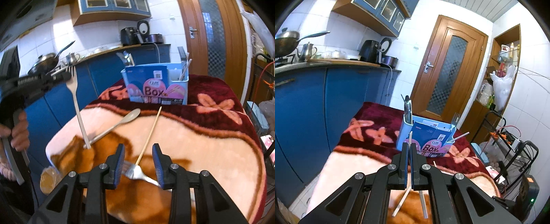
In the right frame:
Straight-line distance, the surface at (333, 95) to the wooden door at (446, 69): 4.7 feet.
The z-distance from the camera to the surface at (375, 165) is 0.8 feet.
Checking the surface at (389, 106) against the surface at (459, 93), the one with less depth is the surface at (459, 93).
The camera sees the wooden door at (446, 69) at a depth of 4.5 feet.
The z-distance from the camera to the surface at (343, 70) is 1.8 feet.
